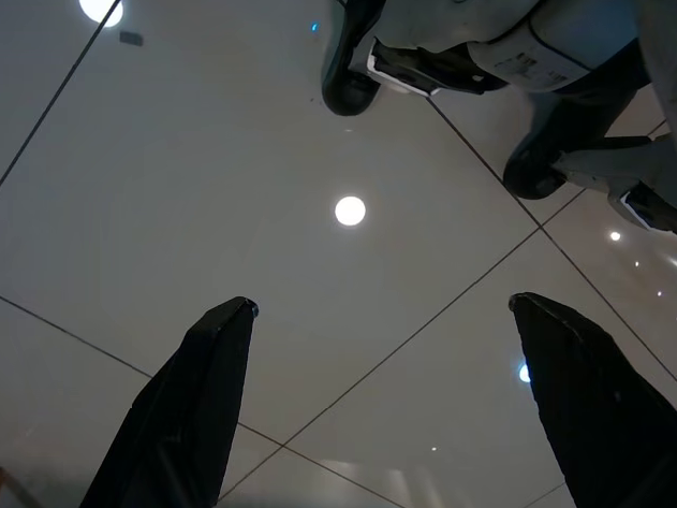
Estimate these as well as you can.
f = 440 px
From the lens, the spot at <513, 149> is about 22 inches away.
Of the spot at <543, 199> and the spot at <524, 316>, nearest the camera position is the spot at <524, 316>.
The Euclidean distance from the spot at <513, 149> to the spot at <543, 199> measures 3 inches.
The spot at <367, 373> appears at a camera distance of 28 inches.
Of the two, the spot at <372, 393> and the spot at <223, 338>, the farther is the spot at <372, 393>.
